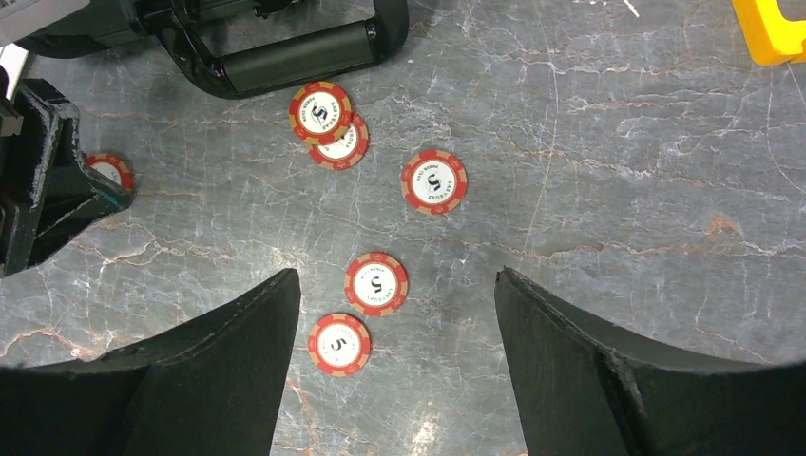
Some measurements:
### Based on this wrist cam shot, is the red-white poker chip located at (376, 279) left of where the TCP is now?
yes

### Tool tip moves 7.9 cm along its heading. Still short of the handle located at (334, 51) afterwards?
yes

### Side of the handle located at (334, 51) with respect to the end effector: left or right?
left

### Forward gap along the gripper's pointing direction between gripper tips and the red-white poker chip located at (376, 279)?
5.6 cm

